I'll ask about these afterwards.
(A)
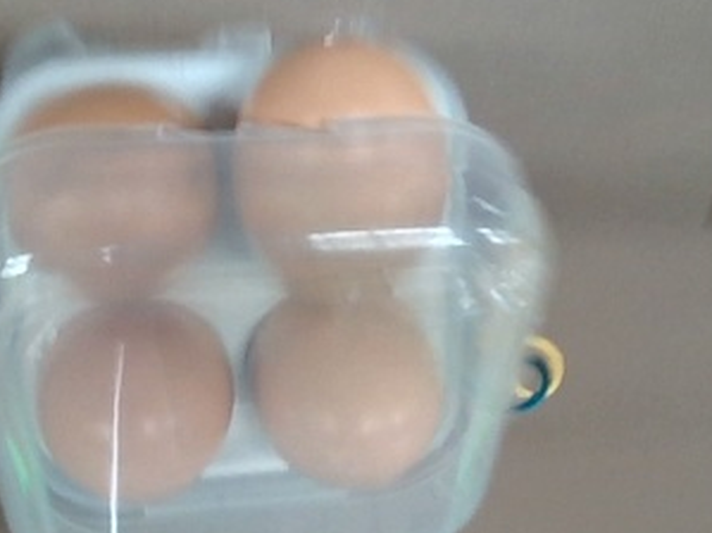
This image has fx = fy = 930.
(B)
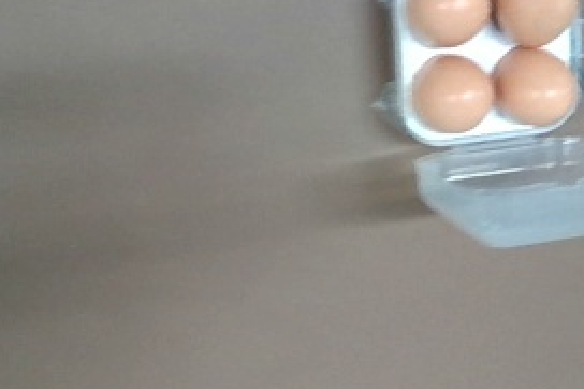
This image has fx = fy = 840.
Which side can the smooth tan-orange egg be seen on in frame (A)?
left
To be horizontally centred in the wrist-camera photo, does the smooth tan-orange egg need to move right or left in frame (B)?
left
